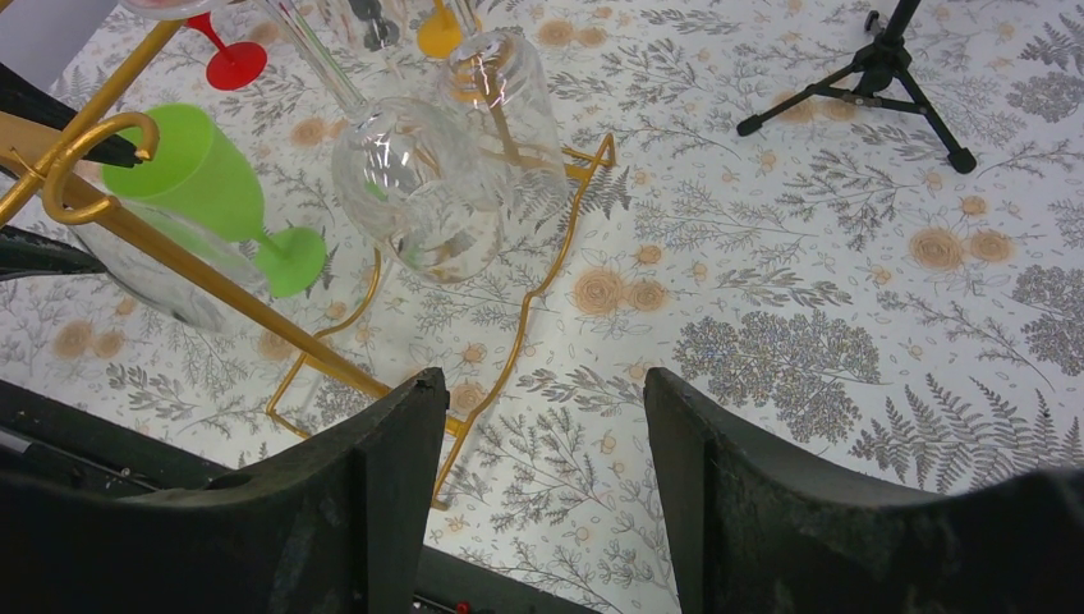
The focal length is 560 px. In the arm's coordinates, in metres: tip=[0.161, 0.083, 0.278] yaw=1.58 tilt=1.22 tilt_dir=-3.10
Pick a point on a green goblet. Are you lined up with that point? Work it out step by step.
Green goblet: pixel (197, 182)
Where the gripper would land if lowered vertically: (582, 465)
Error right in the image ≈ -0.250 m
Error up in the image ≈ 0.176 m
Image right, in the arm's axes = (cos(yaw), sin(yaw)) = (cos(1.58), sin(1.58)) = (-0.009, 1.000)
Image up, in the arm's axes = (-sin(yaw), cos(yaw)) = (-1.000, -0.009)
Move = error right · image right + error up · image up = -0.250 · (-0.009, 1.000) + 0.176 · (-1.000, -0.009) = (-0.174, -0.252) m
Goal = tip + move = (0.161, 0.083) + (-0.174, -0.252) = (-0.013, -0.169) m
Length of the move = √((-0.174)² + (-0.252)²) = 0.306 m
Lined up (within 0.02 m)? 0.306 ≥ 0.02, so no
